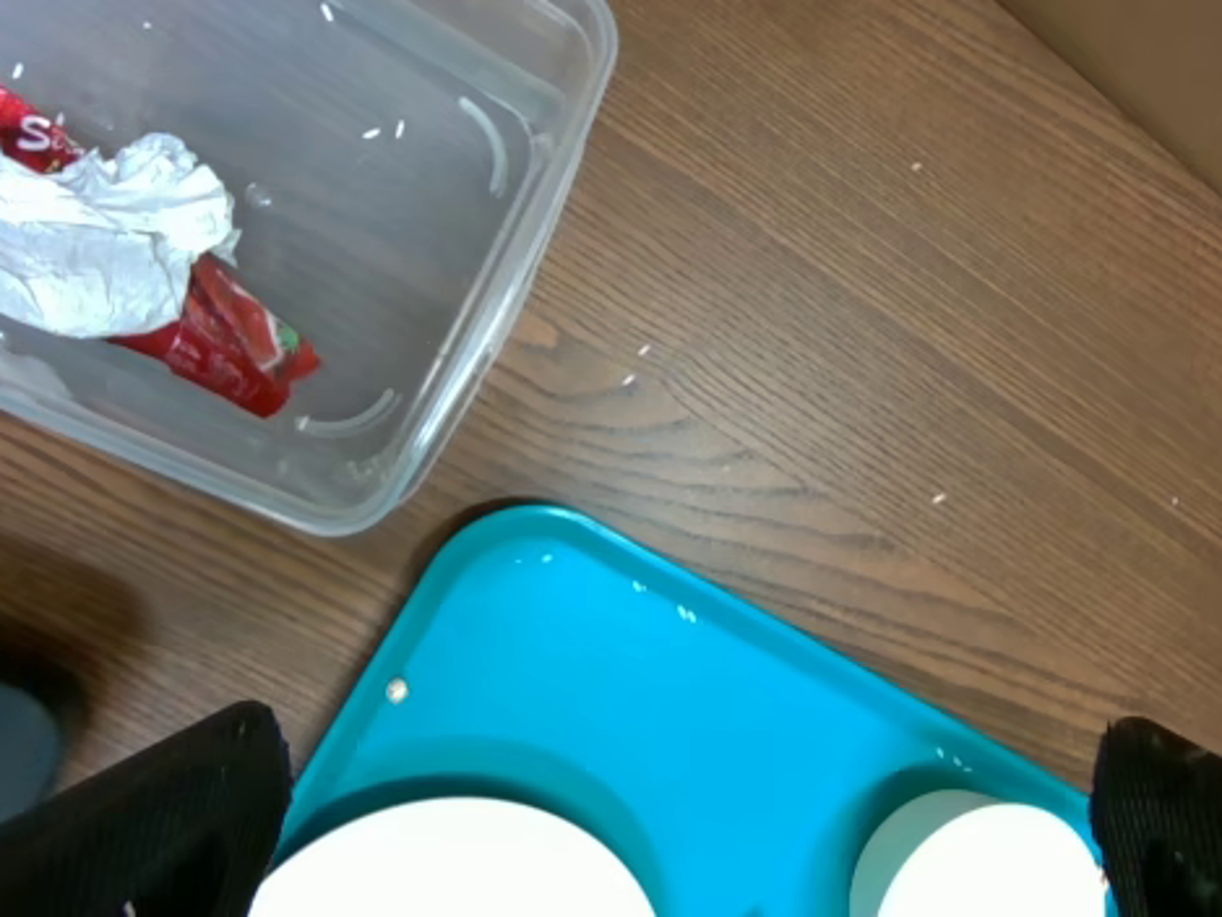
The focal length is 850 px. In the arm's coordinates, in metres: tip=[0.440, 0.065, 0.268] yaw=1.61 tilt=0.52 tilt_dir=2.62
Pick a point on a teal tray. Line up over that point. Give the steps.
Teal tray: pixel (624, 704)
Spot straight below the gripper: (504, 519)
Error right in the image: about 0.052 m
Error up in the image: about -0.083 m
Image right, in the arm's axes = (cos(yaw), sin(yaw)) = (cos(1.61), sin(1.61)) = (-0.039, 0.999)
Image up, in the arm's axes = (-sin(yaw), cos(yaw)) = (-0.999, -0.039)
Move = error right * image right + error up * image up = 0.052 * (-0.039, 0.999) + (-0.083) * (-0.999, -0.039) = (0.081, 0.055) m
Target = tip + move = (0.440, 0.065) + (0.081, 0.055) = (0.521, 0.120) m
Length of the move = sqrt(0.081^2 + 0.055^2) = 0.098 m
Lined up already (within 0.02 m)? 0.098 >= 0.02, so no
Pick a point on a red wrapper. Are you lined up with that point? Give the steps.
Red wrapper: pixel (230, 347)
Spot straight below the gripper: (504, 519)
Error right in the image: about -0.098 m
Error up in the image: about 0.065 m
Image right, in the arm's axes = (cos(yaw), sin(yaw)) = (cos(1.61), sin(1.61)) = (-0.039, 0.999)
Image up, in the arm's axes = (-sin(yaw), cos(yaw)) = (-0.999, -0.039)
Move = error right * image right + error up * image up = -0.098 * (-0.039, 0.999) + 0.065 * (-0.999, -0.039) = (-0.061, -0.100) m
Target = tip + move = (0.440, 0.065) + (-0.061, -0.100) = (0.379, -0.035) m
Length of the move = sqrt((-0.061)^2 + (-0.100)^2) = 0.117 m
Lined up (within 0.02 m)? 0.117 >= 0.02, so no
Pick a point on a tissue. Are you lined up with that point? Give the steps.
Tissue: pixel (74, 243)
Spot straight below the gripper: (504, 519)
Error right in the image: about -0.137 m
Error up in the image: about 0.094 m
Image right, in the arm's axes = (cos(yaw), sin(yaw)) = (cos(1.61), sin(1.61)) = (-0.039, 0.999)
Image up, in the arm's axes = (-sin(yaw), cos(yaw)) = (-0.999, -0.039)
Move = error right * image right + error up * image up = -0.137 * (-0.039, 0.999) + 0.094 * (-0.999, -0.039) = (-0.089, -0.141) m
Target = tip + move = (0.440, 0.065) + (-0.089, -0.141) = (0.351, -0.076) m
Length of the move = sqrt((-0.089)^2 + (-0.141)^2) = 0.167 m
Lined up (within 0.02 m)? 0.167 >= 0.02, so no
